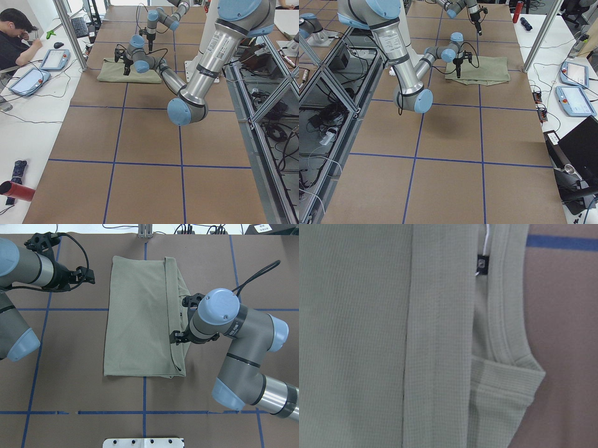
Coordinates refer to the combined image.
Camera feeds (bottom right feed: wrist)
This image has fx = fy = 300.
range the black label at [482, 262] to point [328, 287]: 11 centimetres
range the narrow strip at [440, 323] to point [411, 428]: 8 centimetres
range the ribbed collar at [507, 291] to point [307, 339]: 15 centimetres
range point [300, 271] to point [593, 346]: 22 centimetres
range point [455, 300] to point [404, 280]: 4 centimetres
lens-to-narrow strip at [440, 323] distance: 22 centimetres
depth reading for the ribbed collar at [507, 291]: 22 centimetres
point [328, 287] range from camera: 22 centimetres
